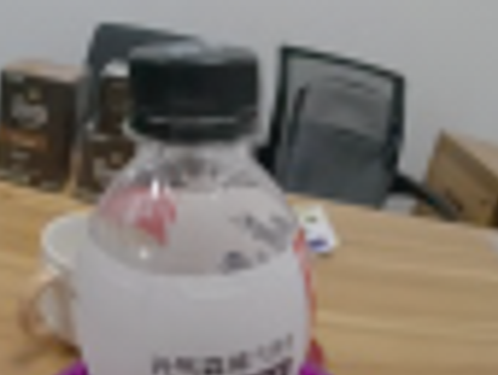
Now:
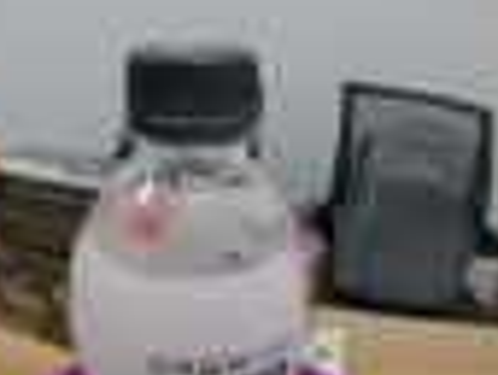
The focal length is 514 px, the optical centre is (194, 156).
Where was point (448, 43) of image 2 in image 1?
[367, 20]
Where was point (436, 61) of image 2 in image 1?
[356, 34]
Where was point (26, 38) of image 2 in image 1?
out of view
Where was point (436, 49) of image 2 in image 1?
[356, 24]
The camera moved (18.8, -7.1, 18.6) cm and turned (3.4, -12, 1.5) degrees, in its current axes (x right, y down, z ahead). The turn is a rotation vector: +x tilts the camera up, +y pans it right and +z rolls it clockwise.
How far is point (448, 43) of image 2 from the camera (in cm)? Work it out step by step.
In image 1: (367, 20)
Lens distortion: too large to triangulate
Estimated depth ~ 144.9 cm
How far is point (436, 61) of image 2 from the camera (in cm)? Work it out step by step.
In image 1: (356, 34)
Lens distortion: too large to triangulate
Estimated depth ~ 147.3 cm
